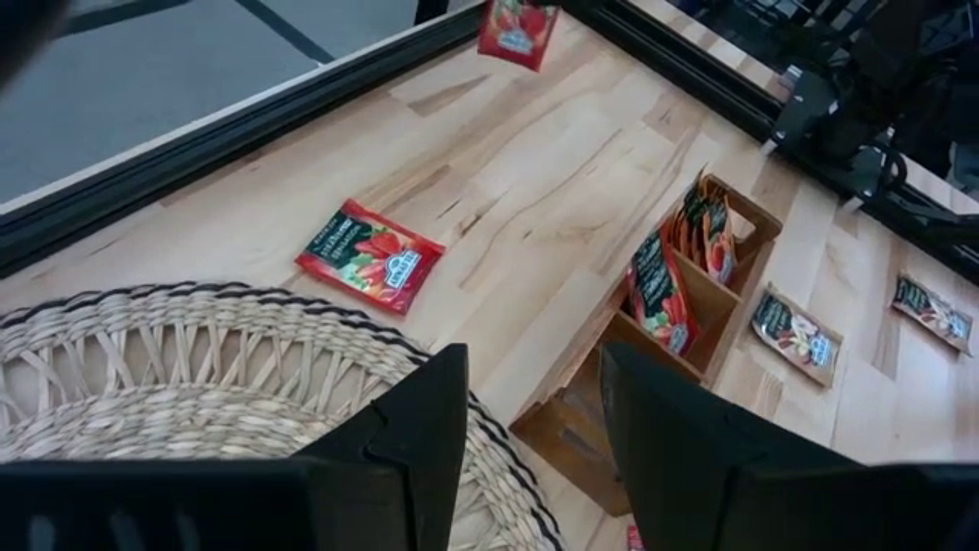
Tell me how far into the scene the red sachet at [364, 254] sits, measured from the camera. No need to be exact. It's 32 centimeters away.
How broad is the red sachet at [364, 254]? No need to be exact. About 7 centimeters across.
